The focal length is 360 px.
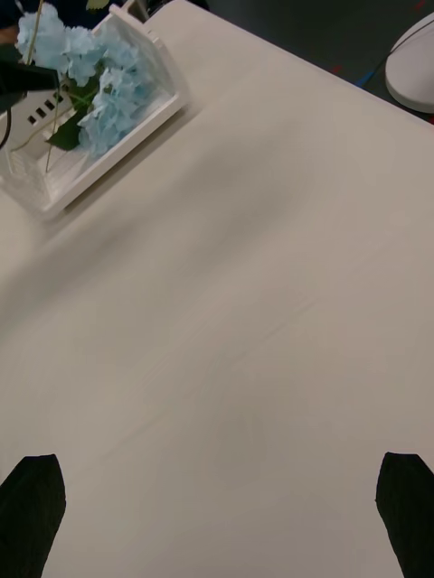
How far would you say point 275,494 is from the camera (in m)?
0.33

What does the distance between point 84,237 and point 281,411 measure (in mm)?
458

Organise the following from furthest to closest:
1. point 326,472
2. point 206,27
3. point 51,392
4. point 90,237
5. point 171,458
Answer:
point 206,27 → point 90,237 → point 51,392 → point 171,458 → point 326,472

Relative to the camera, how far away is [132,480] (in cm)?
40.1

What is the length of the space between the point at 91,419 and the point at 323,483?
0.29 m

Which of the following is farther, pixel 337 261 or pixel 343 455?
pixel 337 261

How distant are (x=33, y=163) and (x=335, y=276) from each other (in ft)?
2.37

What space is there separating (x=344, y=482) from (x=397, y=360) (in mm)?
122

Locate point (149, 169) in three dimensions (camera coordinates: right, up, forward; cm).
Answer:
(-11.1, 21.6, 63.1)

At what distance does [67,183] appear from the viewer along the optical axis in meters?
0.71

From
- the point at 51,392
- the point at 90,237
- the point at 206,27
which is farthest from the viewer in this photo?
the point at 206,27

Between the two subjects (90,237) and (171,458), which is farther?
(90,237)

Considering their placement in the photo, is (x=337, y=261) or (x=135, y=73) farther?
(x=135, y=73)

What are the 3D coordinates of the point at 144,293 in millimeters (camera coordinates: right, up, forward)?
(-98, -5, 512)

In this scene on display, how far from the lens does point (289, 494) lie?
12.89 inches

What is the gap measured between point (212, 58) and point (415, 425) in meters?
0.72

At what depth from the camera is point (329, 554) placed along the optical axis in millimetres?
296

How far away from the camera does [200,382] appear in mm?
415

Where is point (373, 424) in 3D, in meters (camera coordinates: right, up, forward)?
(0.147, -0.123, 0.321)

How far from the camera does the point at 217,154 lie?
56.9 centimetres

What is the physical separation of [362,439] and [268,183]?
33.9 centimetres

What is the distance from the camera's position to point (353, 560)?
0.943 feet

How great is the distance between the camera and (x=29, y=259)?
2.239 ft
